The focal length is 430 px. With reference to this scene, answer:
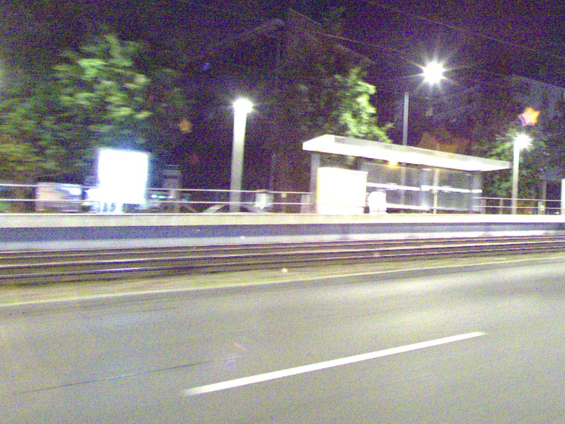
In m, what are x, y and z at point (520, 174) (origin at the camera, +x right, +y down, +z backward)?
(27.16, -4.08, -45.95)

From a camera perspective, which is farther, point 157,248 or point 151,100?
point 151,100

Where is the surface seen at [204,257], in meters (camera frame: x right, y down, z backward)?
(-1.88, 1.07, -10.94)

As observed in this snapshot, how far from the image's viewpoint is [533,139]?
3717 centimetres

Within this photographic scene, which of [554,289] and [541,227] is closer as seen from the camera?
[554,289]

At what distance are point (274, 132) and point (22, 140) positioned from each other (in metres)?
15.9

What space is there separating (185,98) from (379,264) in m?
20.1

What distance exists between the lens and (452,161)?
2124 centimetres

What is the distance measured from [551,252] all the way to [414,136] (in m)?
68.6

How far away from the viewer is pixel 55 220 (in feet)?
44.7

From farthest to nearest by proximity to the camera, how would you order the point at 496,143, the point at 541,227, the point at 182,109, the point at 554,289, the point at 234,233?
1. the point at 496,143
2. the point at 182,109
3. the point at 541,227
4. the point at 234,233
5. the point at 554,289

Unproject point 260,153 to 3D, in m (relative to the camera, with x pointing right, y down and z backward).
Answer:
(-2.39, -6.49, -49.91)

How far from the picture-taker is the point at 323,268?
8998 mm

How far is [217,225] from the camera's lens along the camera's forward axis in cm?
1605

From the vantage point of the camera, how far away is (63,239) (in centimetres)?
1437

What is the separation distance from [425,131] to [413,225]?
6158cm

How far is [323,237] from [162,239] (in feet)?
19.9

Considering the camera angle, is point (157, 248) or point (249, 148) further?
point (249, 148)

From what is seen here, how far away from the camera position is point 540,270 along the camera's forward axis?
27.5 feet

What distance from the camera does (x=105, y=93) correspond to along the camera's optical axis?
84.6ft

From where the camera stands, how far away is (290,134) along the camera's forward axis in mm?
32534

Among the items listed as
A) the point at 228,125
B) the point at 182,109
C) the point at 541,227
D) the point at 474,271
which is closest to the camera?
the point at 474,271

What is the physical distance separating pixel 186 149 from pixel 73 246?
166ft
